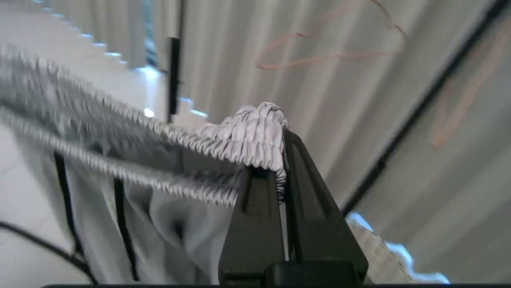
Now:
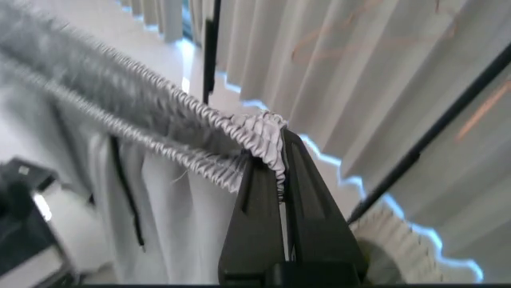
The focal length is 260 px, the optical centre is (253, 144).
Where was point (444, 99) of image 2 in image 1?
[400, 116]
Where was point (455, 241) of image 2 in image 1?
[424, 254]
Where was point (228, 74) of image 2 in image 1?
[193, 101]
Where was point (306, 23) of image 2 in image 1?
[269, 49]
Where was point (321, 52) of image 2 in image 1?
[284, 75]
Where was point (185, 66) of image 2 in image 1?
[149, 94]
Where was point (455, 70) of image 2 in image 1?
[407, 89]
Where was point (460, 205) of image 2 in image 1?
[424, 217]
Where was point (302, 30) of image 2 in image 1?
[265, 55]
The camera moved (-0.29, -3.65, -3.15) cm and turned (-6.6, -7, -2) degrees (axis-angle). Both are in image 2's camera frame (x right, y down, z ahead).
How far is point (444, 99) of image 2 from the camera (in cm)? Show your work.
Match in image 1: (400, 116)
Lens distortion: small
With the camera's turn undone = (400, 116) rotated by (6.6, 7, 2) degrees = (450, 88)
Parallax in y = 88 − 99 = -11 px
Pixels from centre = 88 − 144 = -56 px
Depth = (focal length × move down − pixels from centre × move ahead) / parallax = (260 × (-3.65) − (-56) × (-3.15)) / (-11) = (-949 − 176.4) / (-11) = -1125.4 / (-11) = 102.3 cm
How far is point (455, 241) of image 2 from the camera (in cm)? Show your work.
Match in image 1: (424, 254)
Lens distortion: small
With the camera's turn undone = (424, 254) rotated by (6.6, 7, 2) degrees = (461, 235)
Parallax in x = 461 − 455 = 6 px, too small to triangulate
Depth by eye ≈ 119.6 cm
